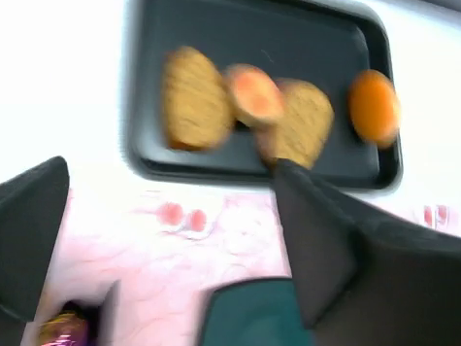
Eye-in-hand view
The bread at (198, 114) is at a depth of 14.9 inches.
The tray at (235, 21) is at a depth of 17.7 inches.
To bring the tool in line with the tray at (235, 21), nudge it right.
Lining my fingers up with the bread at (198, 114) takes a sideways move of 0.7 inches right.
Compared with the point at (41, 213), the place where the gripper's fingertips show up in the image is higher.
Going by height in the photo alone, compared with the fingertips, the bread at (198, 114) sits higher.
